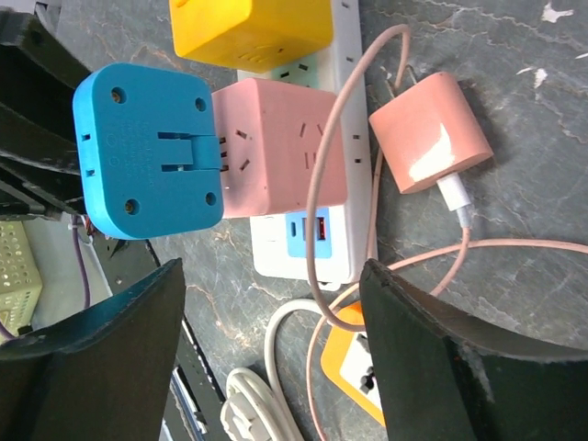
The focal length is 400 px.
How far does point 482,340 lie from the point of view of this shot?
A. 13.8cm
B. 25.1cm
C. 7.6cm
C. 7.6cm
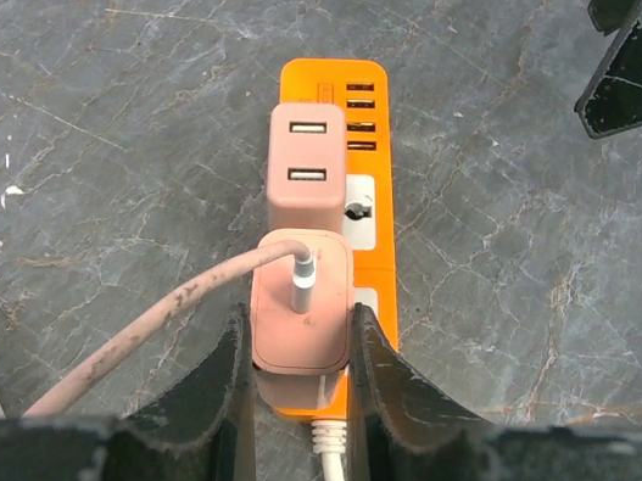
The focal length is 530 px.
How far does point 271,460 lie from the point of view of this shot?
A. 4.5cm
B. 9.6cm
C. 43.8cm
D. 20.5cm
D. 20.5cm
